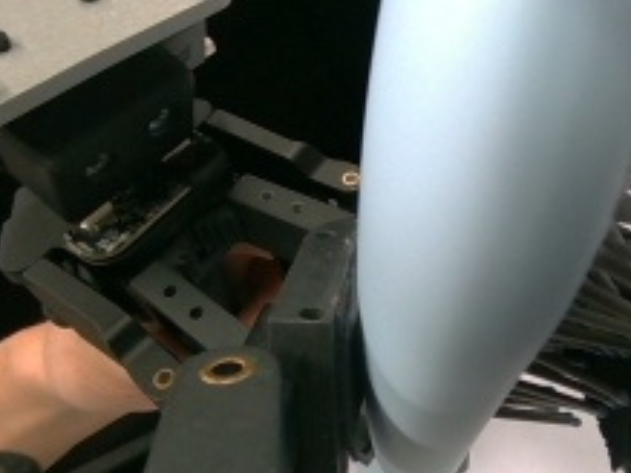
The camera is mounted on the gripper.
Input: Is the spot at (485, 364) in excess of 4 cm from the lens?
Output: yes
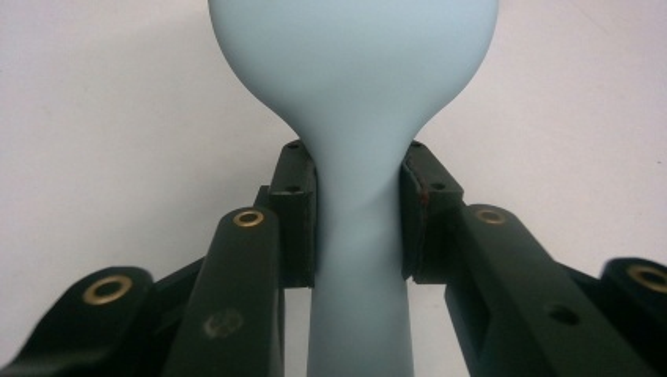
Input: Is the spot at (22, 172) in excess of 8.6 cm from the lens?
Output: yes
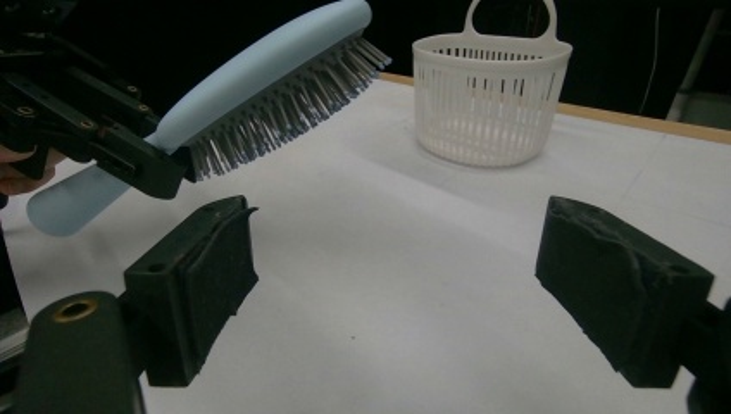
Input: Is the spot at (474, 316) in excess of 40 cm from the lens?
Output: no
